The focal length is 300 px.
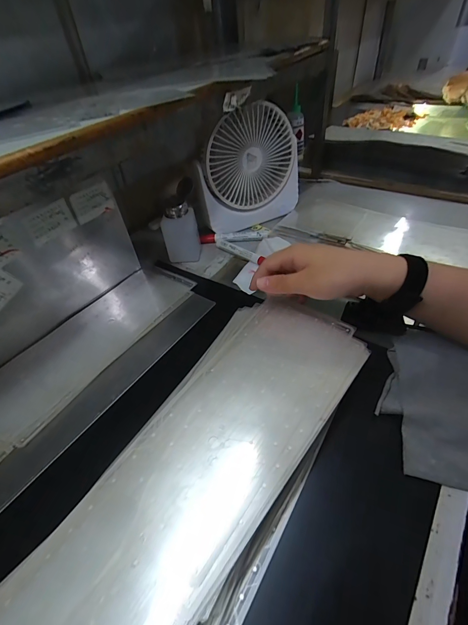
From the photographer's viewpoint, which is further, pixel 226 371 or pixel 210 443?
pixel 226 371

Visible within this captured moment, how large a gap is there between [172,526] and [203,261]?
0.405 meters

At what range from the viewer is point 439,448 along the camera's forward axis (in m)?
0.279

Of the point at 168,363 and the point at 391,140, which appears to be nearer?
the point at 168,363

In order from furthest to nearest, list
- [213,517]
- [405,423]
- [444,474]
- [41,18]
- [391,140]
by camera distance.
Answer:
1. [391,140]
2. [41,18]
3. [405,423]
4. [444,474]
5. [213,517]

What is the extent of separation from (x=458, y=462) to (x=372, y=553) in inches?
4.46

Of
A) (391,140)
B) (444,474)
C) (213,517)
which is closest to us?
(213,517)

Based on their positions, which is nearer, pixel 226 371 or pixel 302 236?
pixel 226 371

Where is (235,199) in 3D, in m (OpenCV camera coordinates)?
(0.002, -0.220, 0.589)

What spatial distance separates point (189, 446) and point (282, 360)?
4.99 inches

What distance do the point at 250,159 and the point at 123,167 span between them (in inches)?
10.26

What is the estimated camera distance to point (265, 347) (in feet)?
1.105

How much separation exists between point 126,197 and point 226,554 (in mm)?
637

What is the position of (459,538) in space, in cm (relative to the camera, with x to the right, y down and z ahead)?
(17.6, 17.6, 23.6)

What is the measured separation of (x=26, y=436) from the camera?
1.078 feet

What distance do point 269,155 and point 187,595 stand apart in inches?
22.75

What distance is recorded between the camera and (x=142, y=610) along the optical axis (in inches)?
7.71

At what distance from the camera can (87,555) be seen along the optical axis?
0.723 ft

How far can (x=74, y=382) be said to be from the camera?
1.210 feet

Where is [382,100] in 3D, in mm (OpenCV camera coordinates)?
(678, -966, 1380)

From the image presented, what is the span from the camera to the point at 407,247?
0.503 metres

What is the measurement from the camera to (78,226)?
0.414 metres

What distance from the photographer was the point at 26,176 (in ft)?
0.765
